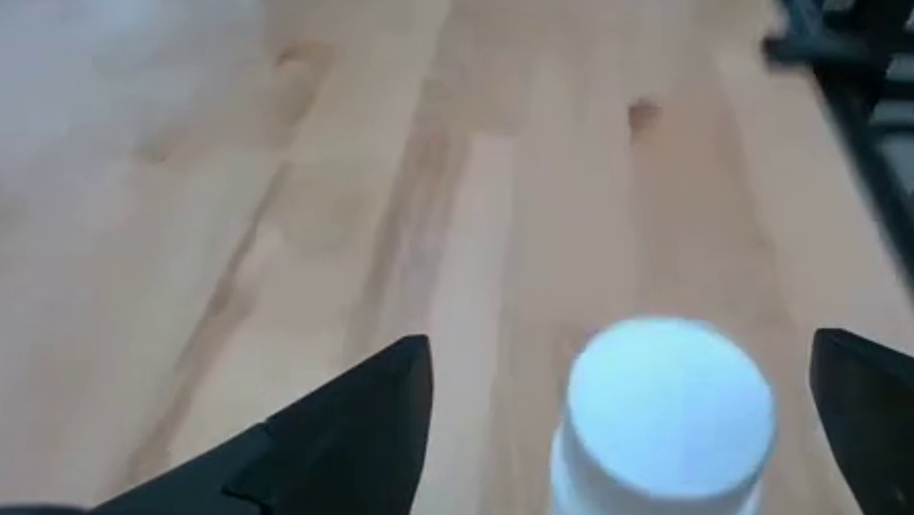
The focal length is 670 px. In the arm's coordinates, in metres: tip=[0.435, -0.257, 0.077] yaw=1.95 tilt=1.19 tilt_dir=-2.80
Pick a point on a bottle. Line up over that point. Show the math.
Bottle: pixel (665, 456)
Going straight down, the gripper lands at: (611, 382)
Offset right in the picture ≈ 0.008 m
Offset up in the picture ≈ -0.014 m
Picture right, in the arm's axes = (cos(yaw), sin(yaw)) = (cos(1.95), sin(1.95)) = (-0.370, 0.929)
Picture up, in the arm's axes = (-sin(yaw), cos(yaw)) = (-0.929, -0.370)
Move = offset right × picture right + offset up × picture up = 0.008 × (-0.370, 0.929) + (-0.014) × (-0.929, -0.370) = (0.010, 0.013) m
Target = tip + move = (0.435, -0.257) + (0.010, 0.013) = (0.445, -0.244) m
Length of the move = √(0.010² + 0.013²) = 0.016 m
Lined up already (within 0.02 m)? 0.016 < 0.02, so yes
